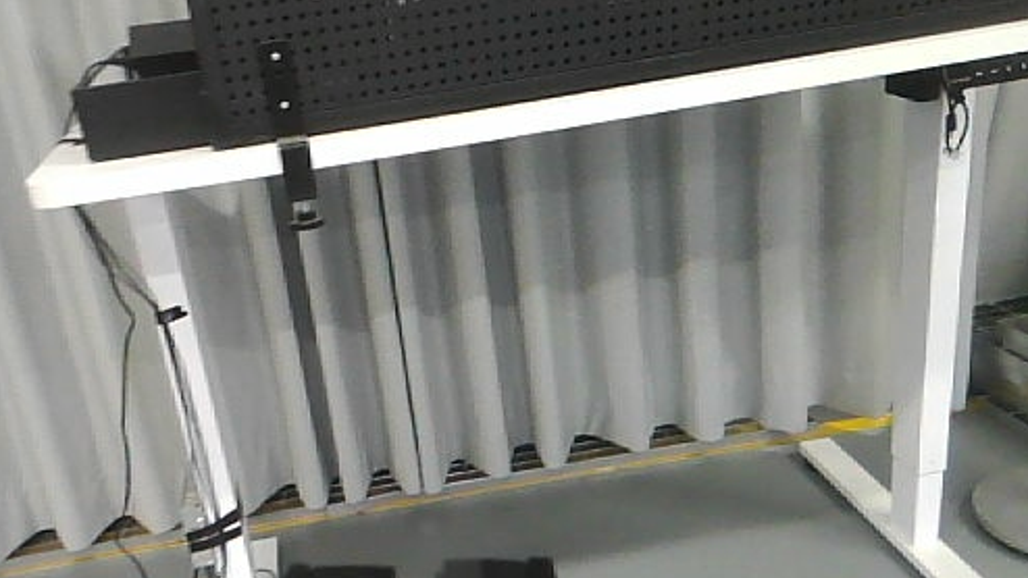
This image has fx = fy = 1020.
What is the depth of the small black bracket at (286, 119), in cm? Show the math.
Real span ≈ 18.5 cm
Opposite edges: (273, 39), (306, 230)
Apparent span = √((306 − 273)² + (230 − 39)²) = 194 px
Distance from the camera = focal length × real span ÷ apparent span = 1020 × 18.5 ÷ 194 = 97.3 cm
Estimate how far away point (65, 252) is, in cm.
174.6
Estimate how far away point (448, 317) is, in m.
1.876
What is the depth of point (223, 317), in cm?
183.3
